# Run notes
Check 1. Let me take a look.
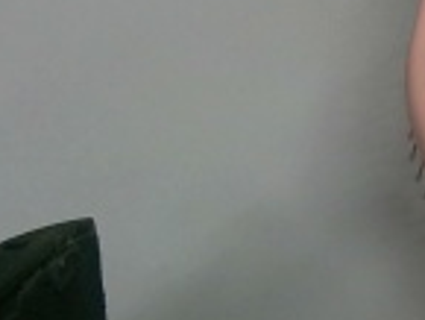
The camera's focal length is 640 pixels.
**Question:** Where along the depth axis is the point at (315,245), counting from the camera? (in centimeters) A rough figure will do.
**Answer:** 16 centimeters

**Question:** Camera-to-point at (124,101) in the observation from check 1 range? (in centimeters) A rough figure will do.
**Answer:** 21 centimeters

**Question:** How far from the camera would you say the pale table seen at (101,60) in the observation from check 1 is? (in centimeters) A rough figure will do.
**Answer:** 22 centimeters

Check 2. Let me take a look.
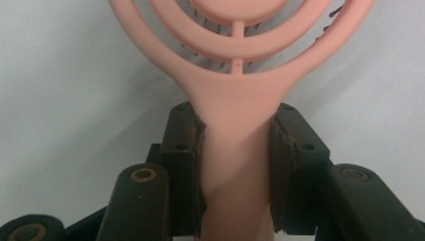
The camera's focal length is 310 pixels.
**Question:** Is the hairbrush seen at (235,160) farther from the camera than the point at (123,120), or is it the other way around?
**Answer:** the point at (123,120)

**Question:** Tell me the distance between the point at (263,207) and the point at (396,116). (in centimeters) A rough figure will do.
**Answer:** 7 centimeters

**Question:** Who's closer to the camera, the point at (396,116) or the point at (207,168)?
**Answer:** the point at (207,168)

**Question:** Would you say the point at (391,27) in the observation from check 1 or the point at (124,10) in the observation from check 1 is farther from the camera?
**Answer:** the point at (124,10) in the observation from check 1

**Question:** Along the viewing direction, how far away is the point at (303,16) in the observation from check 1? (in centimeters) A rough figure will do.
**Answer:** 20 centimeters

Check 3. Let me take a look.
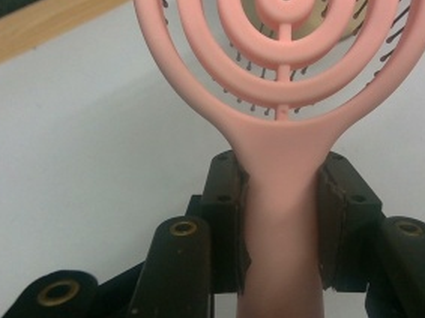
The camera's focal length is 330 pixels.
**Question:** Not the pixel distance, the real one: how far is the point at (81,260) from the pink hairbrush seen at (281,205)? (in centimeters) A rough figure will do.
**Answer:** 16 centimeters

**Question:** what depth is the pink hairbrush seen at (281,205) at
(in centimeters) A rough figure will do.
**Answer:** 8 centimeters

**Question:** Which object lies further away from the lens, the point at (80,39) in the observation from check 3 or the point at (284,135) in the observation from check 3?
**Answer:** the point at (80,39) in the observation from check 3

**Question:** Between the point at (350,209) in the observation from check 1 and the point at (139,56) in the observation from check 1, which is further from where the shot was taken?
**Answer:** the point at (139,56) in the observation from check 1

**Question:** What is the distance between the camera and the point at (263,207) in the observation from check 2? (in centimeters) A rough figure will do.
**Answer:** 8 centimeters

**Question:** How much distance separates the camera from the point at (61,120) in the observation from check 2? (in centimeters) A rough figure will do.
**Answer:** 12 centimeters

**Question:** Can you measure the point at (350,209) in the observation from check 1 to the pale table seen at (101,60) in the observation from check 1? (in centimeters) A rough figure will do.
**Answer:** 10 centimeters

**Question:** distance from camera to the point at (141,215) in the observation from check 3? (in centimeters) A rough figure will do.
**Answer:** 21 centimeters

